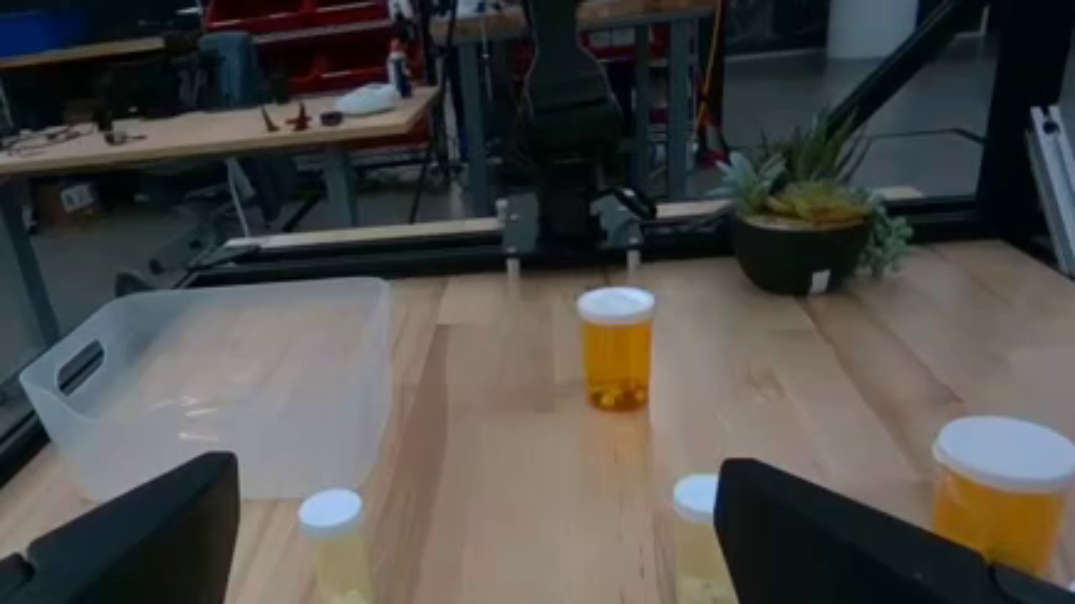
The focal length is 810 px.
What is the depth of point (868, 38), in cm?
443.7
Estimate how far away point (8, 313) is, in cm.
372.0
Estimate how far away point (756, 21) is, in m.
4.660
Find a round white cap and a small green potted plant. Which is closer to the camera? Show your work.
Round white cap: at (1014, 454), depth ≈ 29.9 cm
Small green potted plant: at (816, 228), depth ≈ 57.9 cm
Compare the depths: 29.9 < 57.9
Answer: round white cap
